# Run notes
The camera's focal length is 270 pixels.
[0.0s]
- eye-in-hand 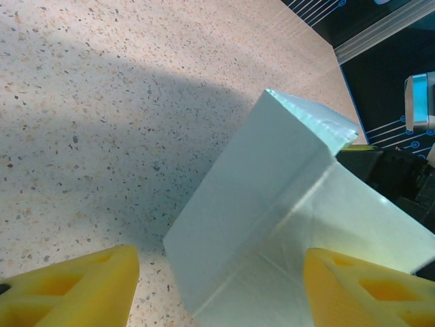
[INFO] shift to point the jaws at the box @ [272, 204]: 0.02m to the right, then 0.01m up
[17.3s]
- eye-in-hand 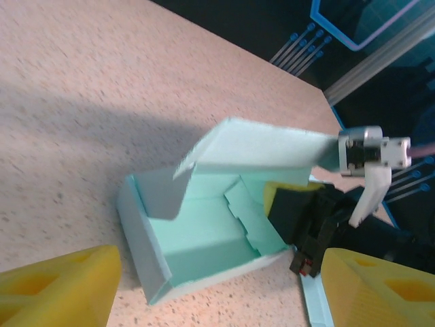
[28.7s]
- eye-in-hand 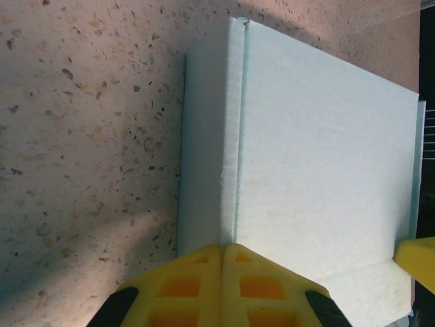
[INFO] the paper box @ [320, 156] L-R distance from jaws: 0.05m to the right
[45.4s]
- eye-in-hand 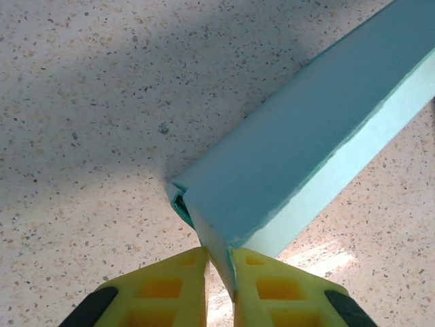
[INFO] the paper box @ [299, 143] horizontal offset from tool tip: 0.03m to the right
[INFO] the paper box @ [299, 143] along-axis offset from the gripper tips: 0.02m
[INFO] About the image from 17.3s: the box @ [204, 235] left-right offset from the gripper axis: 0.02m to the left
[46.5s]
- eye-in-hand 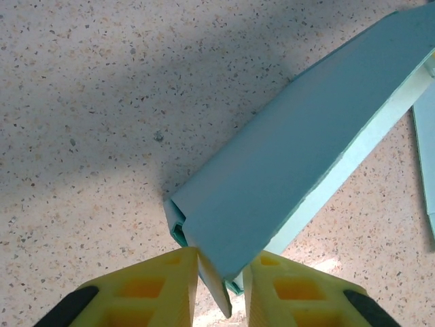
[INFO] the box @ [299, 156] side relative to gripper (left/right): right
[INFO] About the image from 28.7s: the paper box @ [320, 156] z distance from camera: 0.12m
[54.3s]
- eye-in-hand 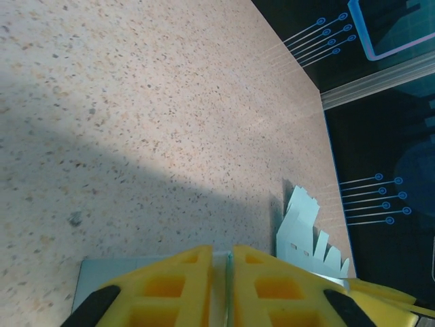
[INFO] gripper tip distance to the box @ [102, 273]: 0.10m
